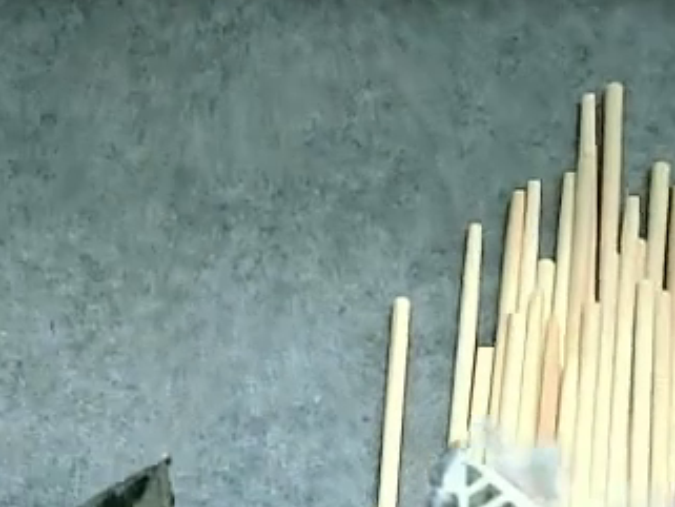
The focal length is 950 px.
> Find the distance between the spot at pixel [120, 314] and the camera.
It's 0.314 m away.
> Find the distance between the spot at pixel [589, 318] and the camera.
It's 0.307 m away.
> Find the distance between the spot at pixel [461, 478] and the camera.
It's 0.123 m away.
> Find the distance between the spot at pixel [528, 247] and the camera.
It's 0.318 m away.
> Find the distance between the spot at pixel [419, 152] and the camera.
It's 0.331 m away.
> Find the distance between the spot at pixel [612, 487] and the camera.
It's 0.297 m away.
